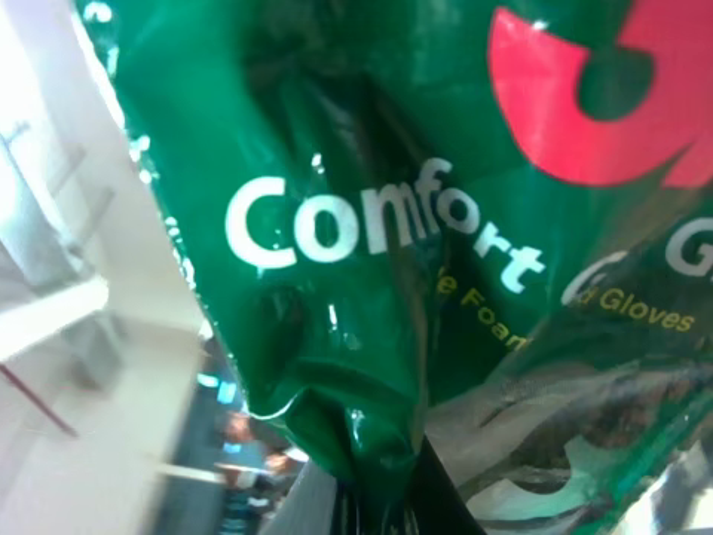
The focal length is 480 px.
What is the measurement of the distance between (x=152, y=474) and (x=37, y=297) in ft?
5.204

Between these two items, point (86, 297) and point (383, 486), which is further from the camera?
point (86, 297)

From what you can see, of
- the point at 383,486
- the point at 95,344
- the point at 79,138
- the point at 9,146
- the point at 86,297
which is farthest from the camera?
the point at 95,344

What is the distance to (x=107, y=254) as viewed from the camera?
3.717m

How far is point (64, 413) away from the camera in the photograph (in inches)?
149.88

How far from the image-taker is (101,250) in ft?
12.079

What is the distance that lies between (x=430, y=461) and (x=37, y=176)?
11.720 ft

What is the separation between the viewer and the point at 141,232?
3.597m

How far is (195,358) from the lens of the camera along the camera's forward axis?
4.127 meters

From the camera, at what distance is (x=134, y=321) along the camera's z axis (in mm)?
4144

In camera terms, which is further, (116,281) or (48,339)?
(116,281)

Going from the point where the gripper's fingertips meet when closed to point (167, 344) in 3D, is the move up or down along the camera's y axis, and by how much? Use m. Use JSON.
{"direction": "down", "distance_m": 0.611}

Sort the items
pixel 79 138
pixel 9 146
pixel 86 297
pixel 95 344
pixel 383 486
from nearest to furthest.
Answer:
1. pixel 383 486
2. pixel 9 146
3. pixel 79 138
4. pixel 86 297
5. pixel 95 344

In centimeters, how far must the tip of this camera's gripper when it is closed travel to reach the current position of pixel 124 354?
443.6

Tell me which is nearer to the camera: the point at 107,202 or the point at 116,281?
the point at 107,202

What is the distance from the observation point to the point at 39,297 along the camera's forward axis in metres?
3.355

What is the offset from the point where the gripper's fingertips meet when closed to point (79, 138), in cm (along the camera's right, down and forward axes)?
(-172.5, -83.4, 295.0)

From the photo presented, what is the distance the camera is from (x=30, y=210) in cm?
304.4

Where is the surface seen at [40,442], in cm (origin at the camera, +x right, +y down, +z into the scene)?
(-237.1, 131.4, 369.1)

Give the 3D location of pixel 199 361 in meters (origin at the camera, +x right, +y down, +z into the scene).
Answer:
(-1.319, 0.798, 4.121)

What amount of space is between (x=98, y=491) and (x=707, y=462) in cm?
429.3

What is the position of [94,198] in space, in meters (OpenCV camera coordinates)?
(-1.798, -0.474, 3.365)

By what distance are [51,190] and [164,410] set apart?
74.08 inches

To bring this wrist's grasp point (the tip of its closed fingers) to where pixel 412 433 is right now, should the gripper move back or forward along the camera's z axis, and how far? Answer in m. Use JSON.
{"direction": "back", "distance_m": 0.017}

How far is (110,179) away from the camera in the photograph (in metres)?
3.278

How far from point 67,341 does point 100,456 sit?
0.932m

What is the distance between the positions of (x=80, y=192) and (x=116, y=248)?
519 mm
